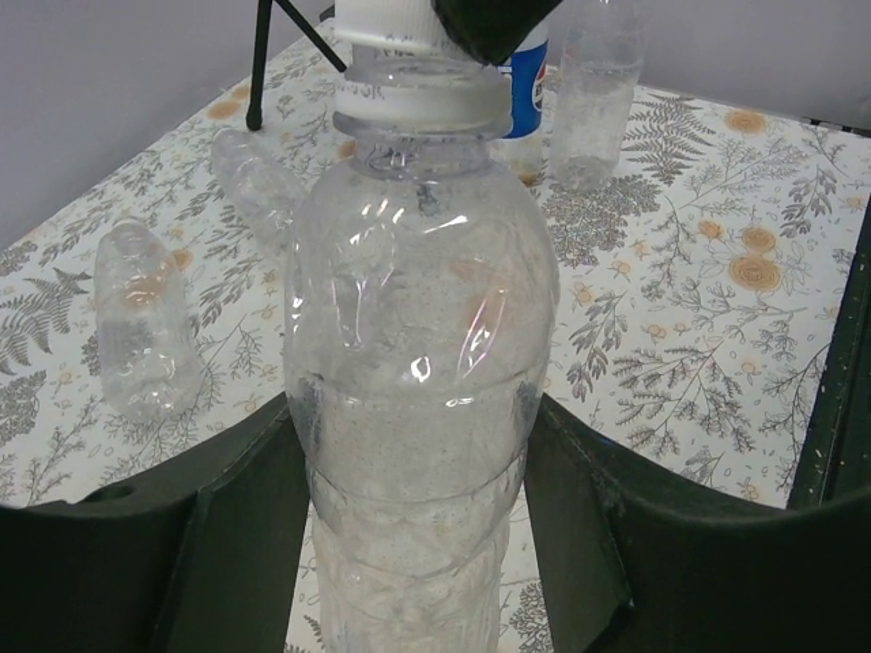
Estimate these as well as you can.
[request] Tracing a straight line with your finger from the blue label @ (524, 67) toward the bottle @ (150, 359), do you move right or left?
[reply] left
[request] So that the arms' paths don't cross, which object should the right-hand arm in the image handle, the bottle @ (150, 359) or the blue label @ (524, 67)?
[reply] the blue label
[request] Suppose the image is rotated 180 degrees. Which of the blue label @ (524, 67) or the bottle @ (150, 359) would end up nearer the top edge?
[reply] the bottle
